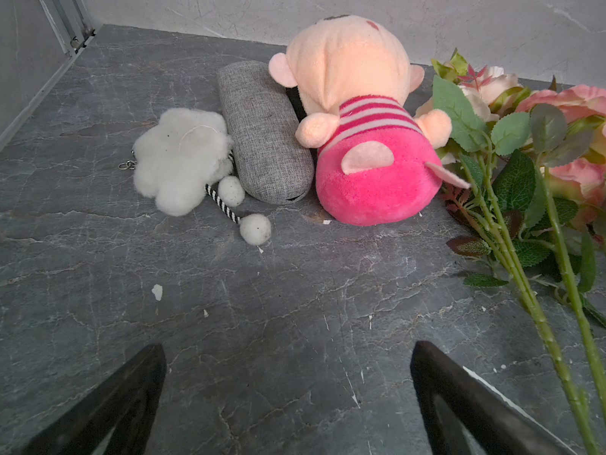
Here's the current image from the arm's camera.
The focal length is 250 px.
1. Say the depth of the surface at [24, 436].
11.8 centimetres
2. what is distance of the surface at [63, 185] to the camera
18.5 centimetres
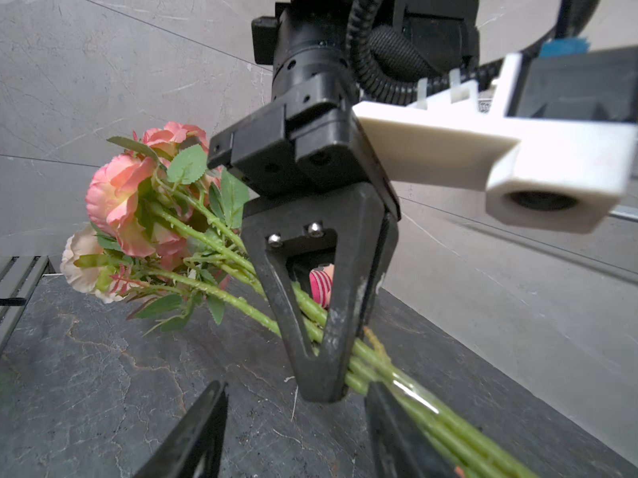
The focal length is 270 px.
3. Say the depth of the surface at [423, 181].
12.2 centimetres
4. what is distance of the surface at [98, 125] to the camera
47.2 centimetres
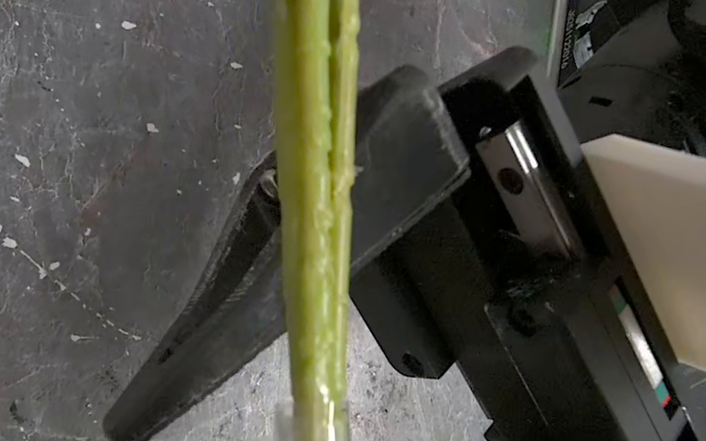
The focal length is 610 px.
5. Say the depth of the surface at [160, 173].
30.4 centimetres
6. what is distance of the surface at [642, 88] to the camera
17.2 centimetres
